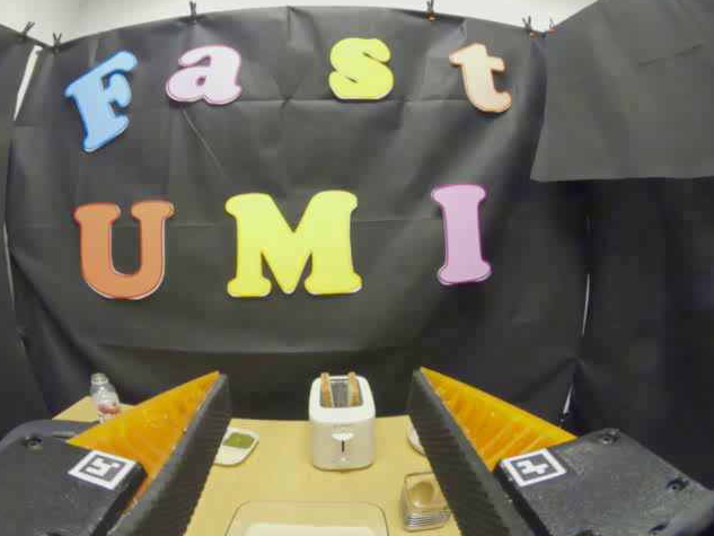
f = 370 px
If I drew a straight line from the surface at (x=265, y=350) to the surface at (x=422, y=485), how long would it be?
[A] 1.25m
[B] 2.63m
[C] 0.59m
C
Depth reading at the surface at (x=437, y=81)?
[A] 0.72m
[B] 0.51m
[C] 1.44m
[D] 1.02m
D
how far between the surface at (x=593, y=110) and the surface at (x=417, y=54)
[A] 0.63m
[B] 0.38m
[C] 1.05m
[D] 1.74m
A
